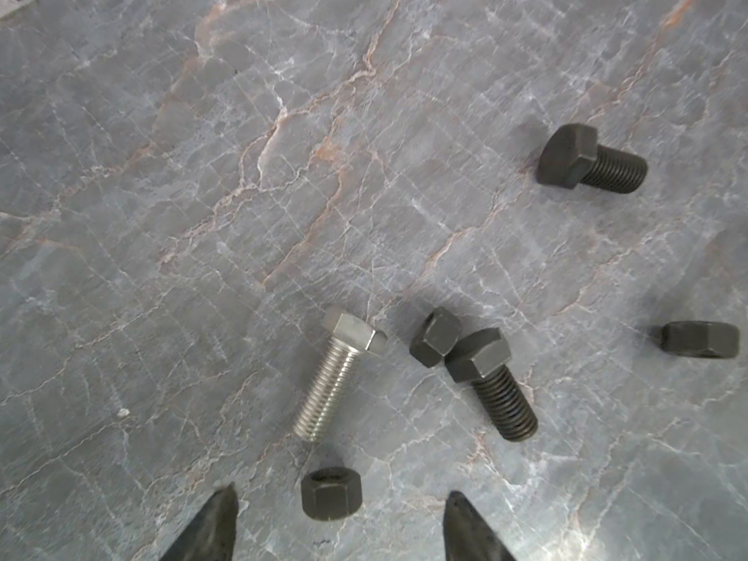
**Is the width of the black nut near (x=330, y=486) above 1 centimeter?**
Yep

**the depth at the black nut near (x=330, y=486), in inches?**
5.0 inches from the camera.

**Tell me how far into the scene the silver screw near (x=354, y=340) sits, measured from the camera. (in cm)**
13.2 centimeters from the camera.

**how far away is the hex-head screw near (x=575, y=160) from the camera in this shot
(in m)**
Estimated at 0.143 meters.

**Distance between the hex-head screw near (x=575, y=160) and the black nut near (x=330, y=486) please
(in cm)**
roughly 15.6 centimeters

